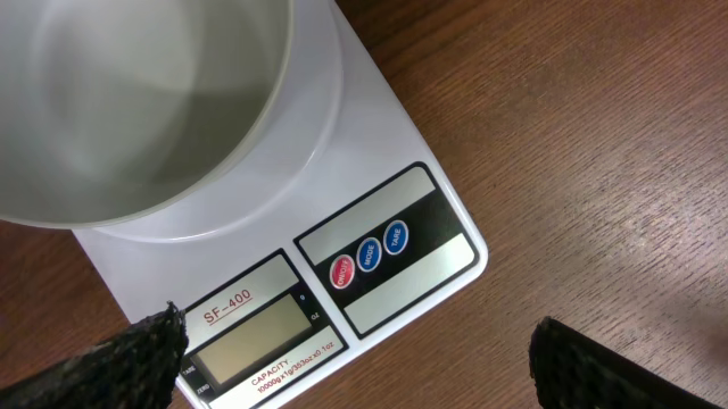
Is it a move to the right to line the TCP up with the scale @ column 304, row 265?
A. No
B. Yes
A
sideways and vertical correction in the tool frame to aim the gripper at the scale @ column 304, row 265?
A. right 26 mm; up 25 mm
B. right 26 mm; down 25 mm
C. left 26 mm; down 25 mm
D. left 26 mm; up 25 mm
C
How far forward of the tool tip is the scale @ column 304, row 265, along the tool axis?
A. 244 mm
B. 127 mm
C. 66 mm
C
